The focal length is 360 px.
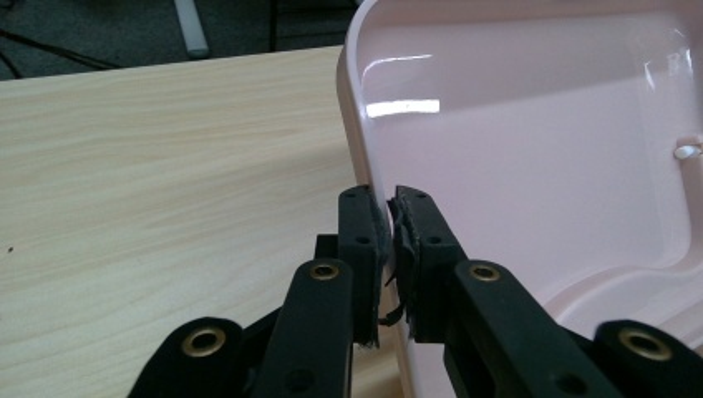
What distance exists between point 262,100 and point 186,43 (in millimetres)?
1109

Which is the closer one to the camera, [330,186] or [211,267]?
[211,267]

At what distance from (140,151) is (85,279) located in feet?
0.363

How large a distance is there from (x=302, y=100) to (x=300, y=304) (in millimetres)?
329

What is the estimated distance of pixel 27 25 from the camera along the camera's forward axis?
1.189m

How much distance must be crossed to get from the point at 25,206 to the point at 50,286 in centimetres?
6.8

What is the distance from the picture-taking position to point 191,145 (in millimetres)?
312

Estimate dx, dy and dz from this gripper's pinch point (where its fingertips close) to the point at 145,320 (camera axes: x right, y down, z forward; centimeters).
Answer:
(-14.4, 7.2, 11.9)

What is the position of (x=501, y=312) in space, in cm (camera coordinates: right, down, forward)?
(2.6, 1.9, 6.1)

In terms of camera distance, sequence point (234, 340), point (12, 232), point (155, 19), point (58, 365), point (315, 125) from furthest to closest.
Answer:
point (155, 19) > point (315, 125) > point (12, 232) > point (58, 365) > point (234, 340)

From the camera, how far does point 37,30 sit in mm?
1187

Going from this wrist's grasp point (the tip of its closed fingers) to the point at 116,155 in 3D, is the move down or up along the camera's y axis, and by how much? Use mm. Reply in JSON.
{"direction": "up", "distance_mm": 44}

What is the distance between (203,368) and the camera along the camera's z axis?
5.4 cm

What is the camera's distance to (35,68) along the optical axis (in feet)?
3.639

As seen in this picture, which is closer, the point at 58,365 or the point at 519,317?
the point at 519,317

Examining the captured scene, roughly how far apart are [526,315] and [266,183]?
26.8 centimetres

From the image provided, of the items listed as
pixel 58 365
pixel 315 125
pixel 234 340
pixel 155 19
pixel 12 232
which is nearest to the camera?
pixel 234 340

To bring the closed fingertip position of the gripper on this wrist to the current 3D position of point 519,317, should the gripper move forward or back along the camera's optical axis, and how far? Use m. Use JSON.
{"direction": "back", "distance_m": 0.054}

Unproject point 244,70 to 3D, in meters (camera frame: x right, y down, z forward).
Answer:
(-0.112, -0.134, 0.375)

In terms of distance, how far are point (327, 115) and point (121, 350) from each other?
25.7cm

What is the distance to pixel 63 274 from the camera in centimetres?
23.8

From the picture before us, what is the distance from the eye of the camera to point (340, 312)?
6.2 cm

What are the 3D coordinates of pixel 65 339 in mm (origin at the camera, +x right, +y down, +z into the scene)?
(-176, 86, 219)

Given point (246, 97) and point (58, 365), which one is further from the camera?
point (246, 97)

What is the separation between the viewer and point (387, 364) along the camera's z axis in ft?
0.814

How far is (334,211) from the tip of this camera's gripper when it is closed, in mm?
193

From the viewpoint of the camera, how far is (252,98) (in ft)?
1.165
